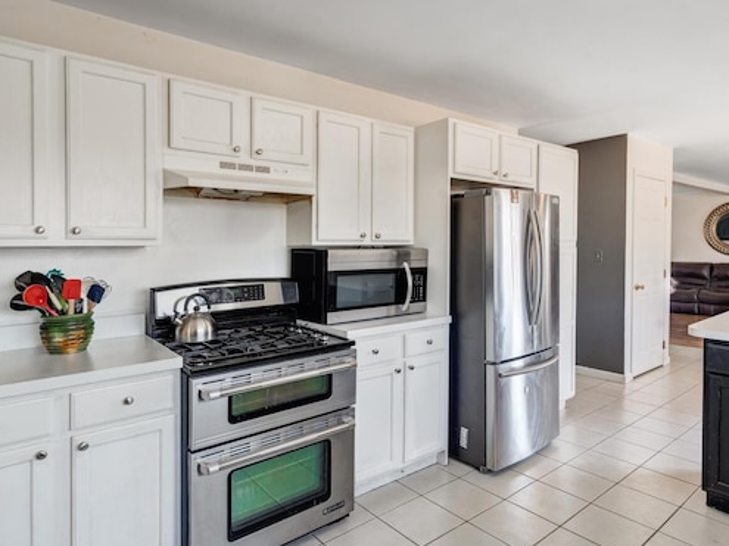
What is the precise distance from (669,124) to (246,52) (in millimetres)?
3588

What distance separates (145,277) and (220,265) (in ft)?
1.25

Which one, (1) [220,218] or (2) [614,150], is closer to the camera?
(1) [220,218]

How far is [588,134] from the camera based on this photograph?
4464 mm

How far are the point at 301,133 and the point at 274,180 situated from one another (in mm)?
336

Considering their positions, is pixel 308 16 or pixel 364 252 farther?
pixel 364 252

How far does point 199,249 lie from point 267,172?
55 centimetres

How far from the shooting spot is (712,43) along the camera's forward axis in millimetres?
2504

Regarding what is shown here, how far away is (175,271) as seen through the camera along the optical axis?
2.51m

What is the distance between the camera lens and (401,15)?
2.27 m

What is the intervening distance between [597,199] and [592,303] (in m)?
1.03

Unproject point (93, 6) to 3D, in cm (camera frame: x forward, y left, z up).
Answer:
(222, 122, 121)

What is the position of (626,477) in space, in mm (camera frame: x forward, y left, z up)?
(2785, -1524, -1187)

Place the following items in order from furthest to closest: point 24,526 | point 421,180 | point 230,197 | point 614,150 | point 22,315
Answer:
1. point 614,150
2. point 421,180
3. point 230,197
4. point 22,315
5. point 24,526

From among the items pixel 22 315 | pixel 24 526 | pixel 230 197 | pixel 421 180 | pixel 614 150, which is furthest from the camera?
pixel 614 150

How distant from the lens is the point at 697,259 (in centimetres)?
933

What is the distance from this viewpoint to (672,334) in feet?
22.7

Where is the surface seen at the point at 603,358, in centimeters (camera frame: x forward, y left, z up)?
(470, -234, -84)

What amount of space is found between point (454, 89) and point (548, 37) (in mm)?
871

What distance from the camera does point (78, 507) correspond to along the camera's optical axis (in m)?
1.74

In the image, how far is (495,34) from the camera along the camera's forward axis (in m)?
2.45

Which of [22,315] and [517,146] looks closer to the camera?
[22,315]

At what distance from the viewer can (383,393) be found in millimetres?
2647
